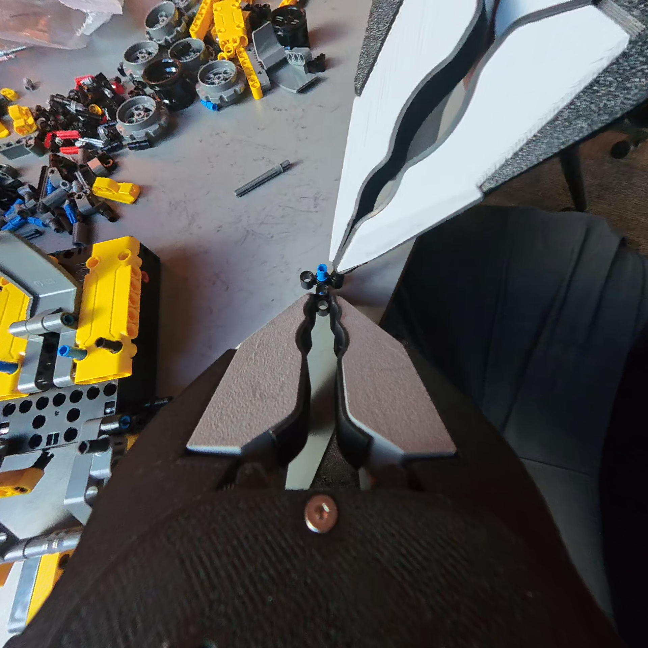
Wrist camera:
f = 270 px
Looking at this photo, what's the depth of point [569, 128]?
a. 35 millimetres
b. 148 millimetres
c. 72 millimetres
c. 72 millimetres
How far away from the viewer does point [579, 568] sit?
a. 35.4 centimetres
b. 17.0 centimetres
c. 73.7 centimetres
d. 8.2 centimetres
b. 17.0 centimetres
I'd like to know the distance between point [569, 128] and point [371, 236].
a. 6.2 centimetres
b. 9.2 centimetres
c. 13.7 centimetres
a. 6.2 centimetres
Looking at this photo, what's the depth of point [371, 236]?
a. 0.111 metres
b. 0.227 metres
a. 0.111 metres
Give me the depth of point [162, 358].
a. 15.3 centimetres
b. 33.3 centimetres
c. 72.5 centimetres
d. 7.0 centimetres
a. 15.3 centimetres
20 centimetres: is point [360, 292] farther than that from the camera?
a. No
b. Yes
a. No
